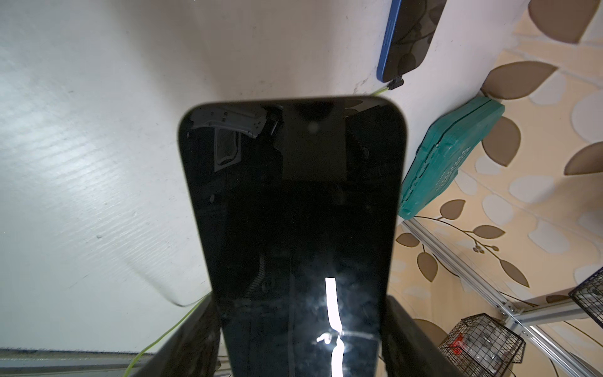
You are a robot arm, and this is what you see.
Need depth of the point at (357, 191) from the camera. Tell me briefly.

Looks like 2.9 in.

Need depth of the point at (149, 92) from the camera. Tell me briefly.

Looks like 4.4 in.

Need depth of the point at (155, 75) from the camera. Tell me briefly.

Looks like 4.3 in.

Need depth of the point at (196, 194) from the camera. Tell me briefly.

Looks like 3.0 in.

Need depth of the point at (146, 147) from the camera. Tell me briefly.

Looks like 5.0 in.

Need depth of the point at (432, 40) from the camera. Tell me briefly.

Looks like 9.3 in.

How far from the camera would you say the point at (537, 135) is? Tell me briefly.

Approximately 16.3 in.

